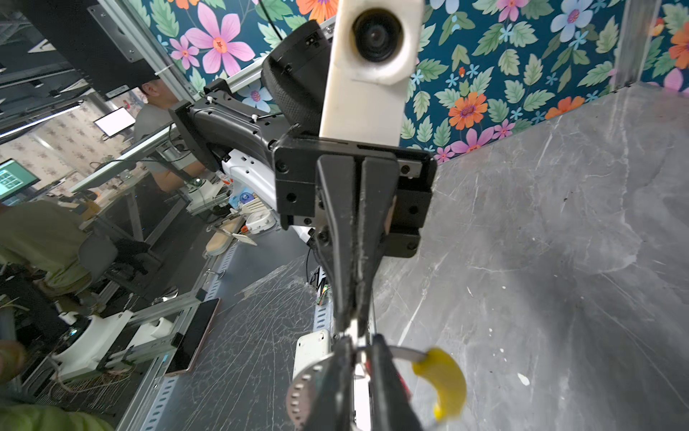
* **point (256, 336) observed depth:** 516 millimeters
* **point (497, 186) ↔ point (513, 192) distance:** 38 millimeters
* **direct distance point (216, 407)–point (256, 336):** 120 millimeters
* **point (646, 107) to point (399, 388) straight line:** 787 millimeters
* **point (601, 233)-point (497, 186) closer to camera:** point (601, 233)
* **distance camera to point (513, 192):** 504 millimeters
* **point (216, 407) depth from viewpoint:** 443 millimeters
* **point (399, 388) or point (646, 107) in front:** point (399, 388)
